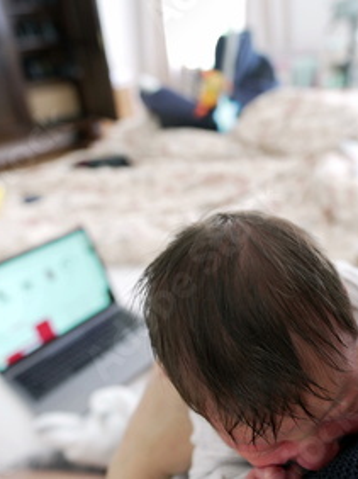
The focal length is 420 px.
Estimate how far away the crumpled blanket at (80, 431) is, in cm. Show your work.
Opposite edges: (36, 431), (143, 384)
Real size ≈ 24.7 cm
Apparent size = √((143 − 36)² + (431 − 384)²) = 117 px
Distance from the camera = focal length × real size ÷ apparent size = 420 × 24.7 ÷ 117 = 88.7 cm
